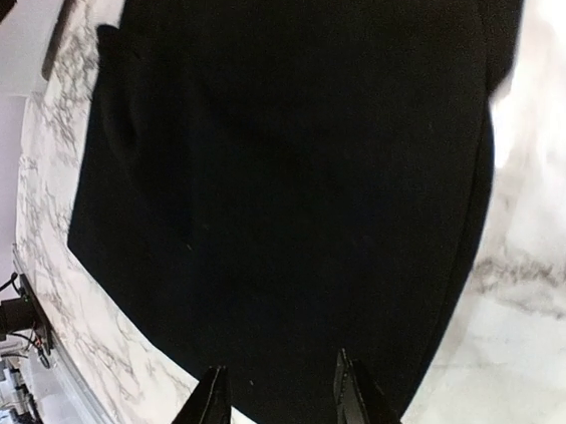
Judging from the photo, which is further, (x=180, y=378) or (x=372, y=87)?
(x=180, y=378)

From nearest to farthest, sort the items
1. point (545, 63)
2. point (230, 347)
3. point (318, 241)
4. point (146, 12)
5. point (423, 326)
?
point (545, 63) < point (423, 326) < point (318, 241) < point (230, 347) < point (146, 12)

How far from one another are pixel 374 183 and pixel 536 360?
0.097 m

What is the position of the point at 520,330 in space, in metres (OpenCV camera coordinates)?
(0.089, 0.044, 0.104)

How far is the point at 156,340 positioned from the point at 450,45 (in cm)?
25.3

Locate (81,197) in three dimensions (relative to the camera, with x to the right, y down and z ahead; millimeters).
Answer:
(-181, -12, 275)

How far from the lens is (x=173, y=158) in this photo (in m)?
0.198

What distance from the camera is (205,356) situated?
201 mm

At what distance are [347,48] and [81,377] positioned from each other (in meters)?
0.484

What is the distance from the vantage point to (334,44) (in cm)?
13.7

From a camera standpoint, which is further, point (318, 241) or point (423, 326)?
point (318, 241)

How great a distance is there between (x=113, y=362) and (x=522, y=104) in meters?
0.377

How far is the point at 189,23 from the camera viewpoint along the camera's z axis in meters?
0.186

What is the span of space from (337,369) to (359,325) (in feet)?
0.085

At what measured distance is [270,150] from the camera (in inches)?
6.22

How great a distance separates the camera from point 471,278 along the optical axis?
4.56 inches

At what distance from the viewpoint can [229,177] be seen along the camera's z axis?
0.172m

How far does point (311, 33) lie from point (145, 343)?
25.3 centimetres

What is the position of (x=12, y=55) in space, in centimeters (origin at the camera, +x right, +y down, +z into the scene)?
(-36.9, -21.4, 33.7)

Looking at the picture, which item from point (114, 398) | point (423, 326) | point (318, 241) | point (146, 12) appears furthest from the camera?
point (114, 398)

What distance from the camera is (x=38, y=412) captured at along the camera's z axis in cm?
72.3

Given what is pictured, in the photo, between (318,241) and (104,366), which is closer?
(318,241)

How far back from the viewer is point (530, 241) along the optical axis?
0.102m
